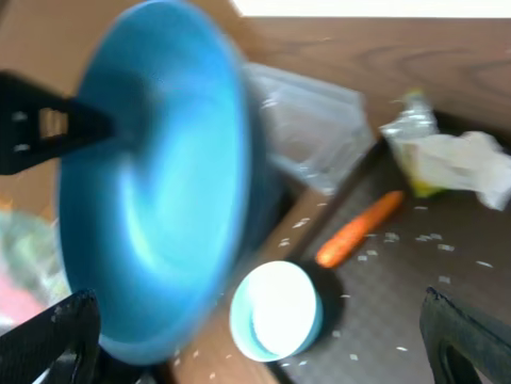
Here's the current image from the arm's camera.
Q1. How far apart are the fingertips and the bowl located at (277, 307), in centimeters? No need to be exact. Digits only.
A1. 38

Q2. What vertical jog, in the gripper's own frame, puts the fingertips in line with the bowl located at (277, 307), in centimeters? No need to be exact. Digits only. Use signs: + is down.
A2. 26

